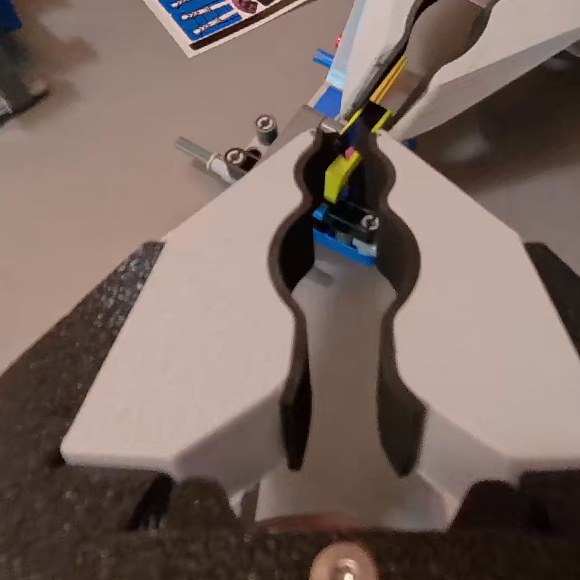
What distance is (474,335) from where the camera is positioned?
0.079 metres

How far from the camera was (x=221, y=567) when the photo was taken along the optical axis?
57mm

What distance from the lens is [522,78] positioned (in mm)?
209

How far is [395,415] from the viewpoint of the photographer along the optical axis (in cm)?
7.9

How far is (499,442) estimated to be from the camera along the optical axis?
67 millimetres

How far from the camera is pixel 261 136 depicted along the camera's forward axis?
20.0 cm

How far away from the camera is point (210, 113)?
0.211 metres

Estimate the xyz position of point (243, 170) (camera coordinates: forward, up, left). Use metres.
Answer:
(0.192, 0.043, 0.015)

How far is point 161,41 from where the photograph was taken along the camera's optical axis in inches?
8.96

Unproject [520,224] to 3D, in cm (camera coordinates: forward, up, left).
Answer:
(18.5, 2.4, -8.1)

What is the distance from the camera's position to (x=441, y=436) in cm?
7.0

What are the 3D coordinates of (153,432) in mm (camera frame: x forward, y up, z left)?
(72, -16, 16)
